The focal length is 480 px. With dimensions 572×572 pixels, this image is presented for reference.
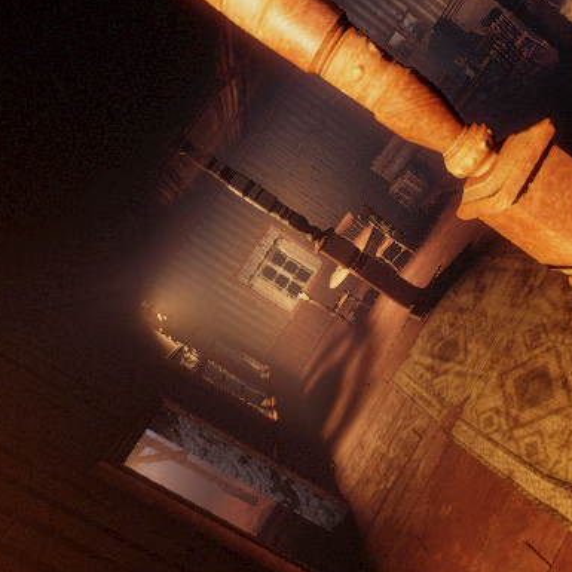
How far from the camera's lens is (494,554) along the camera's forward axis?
2.92 m

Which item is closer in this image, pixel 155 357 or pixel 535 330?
pixel 535 330

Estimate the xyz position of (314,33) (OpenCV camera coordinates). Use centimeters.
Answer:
(10, -84, 152)

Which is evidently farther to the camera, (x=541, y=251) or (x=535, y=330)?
(x=535, y=330)

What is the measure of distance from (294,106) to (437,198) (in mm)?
4279

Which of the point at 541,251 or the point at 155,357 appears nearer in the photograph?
the point at 541,251

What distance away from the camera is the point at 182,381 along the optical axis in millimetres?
6082

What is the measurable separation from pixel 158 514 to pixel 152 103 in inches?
147

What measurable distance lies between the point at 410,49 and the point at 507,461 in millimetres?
9191

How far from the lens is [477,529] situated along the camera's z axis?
3.17 metres

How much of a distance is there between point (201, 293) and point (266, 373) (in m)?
2.73

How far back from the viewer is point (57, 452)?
3234 millimetres

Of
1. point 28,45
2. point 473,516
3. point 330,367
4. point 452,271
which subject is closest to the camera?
point 28,45

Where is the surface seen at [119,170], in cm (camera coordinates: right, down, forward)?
(-175, -126, 530)

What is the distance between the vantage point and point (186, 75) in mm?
5204

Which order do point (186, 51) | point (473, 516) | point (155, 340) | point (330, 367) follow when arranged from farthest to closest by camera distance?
point (330, 367) → point (155, 340) → point (186, 51) → point (473, 516)

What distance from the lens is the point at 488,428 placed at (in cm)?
359

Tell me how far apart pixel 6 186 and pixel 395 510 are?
402cm

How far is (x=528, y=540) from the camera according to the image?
2737 millimetres

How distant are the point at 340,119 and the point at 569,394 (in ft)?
30.6

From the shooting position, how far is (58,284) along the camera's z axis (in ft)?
19.5

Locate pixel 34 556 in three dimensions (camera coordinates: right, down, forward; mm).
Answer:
(-1097, 1195, 2386)

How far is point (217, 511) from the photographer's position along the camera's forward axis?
49.4ft
